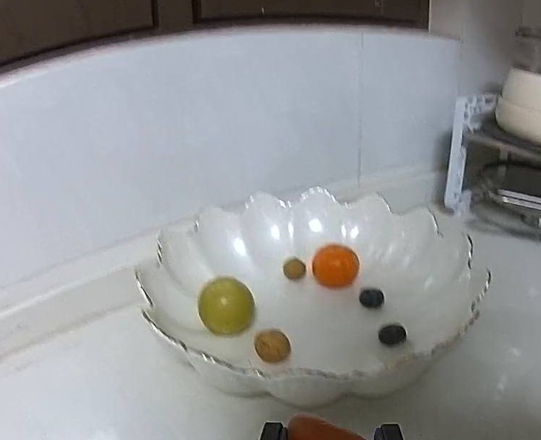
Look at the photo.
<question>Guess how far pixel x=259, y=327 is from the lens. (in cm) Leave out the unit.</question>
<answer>36.9</answer>
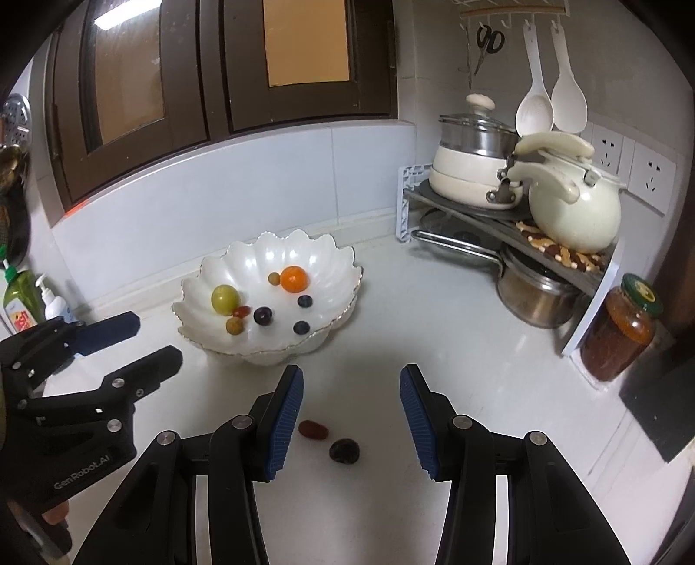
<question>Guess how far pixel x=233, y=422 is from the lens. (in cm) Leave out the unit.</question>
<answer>7.4</answer>
